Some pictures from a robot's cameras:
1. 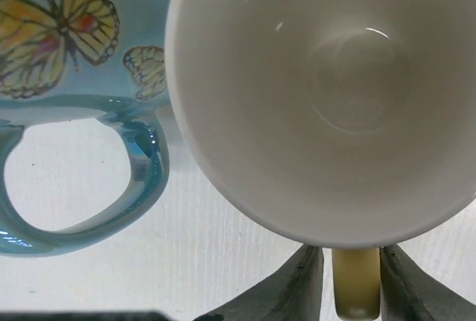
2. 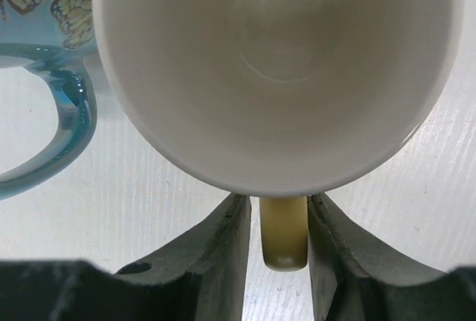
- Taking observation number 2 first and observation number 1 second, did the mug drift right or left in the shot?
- right
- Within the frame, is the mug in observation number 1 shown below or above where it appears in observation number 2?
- below
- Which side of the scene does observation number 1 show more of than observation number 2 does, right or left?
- left
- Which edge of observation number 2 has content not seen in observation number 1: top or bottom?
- bottom
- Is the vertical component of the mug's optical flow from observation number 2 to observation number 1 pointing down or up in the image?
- down
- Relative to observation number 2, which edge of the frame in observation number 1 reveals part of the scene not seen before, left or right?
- left
